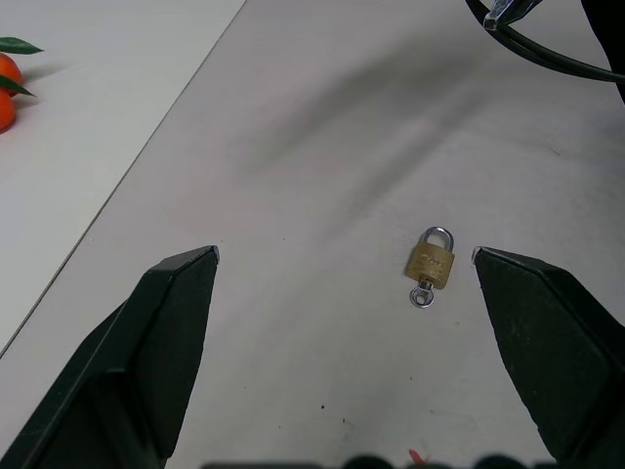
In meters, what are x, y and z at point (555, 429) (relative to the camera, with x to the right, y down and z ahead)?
(0.045, 0.036, 0.071)

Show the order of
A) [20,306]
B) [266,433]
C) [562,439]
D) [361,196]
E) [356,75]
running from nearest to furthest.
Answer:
1. [562,439]
2. [266,433]
3. [20,306]
4. [361,196]
5. [356,75]

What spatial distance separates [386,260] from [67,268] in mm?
186

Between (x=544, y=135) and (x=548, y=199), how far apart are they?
7.1 centimetres

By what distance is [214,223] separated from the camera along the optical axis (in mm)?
243

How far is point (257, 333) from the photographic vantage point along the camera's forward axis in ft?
0.658

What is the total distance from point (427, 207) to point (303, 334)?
12.0cm

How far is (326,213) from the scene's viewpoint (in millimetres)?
251

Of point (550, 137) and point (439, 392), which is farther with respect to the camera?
point (550, 137)

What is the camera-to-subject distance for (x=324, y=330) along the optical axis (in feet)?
0.669

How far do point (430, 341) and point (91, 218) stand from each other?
21.5 centimetres

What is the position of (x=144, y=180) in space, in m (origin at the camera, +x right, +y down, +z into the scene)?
(-0.115, -0.038, 0.262)

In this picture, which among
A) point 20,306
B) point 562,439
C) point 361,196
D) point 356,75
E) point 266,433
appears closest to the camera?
point 562,439

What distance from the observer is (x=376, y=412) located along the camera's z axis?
0.592ft

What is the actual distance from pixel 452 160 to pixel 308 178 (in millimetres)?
108

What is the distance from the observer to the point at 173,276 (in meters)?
0.076

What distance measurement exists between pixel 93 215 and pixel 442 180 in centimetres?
23.4

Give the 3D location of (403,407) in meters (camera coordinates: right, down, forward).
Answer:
(0.044, 0.082, 0.182)

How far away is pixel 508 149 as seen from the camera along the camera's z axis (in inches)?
11.40

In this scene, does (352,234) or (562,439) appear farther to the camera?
(352,234)

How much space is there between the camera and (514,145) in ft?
0.960

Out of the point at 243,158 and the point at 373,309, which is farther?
the point at 243,158

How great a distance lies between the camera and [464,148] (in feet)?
0.952
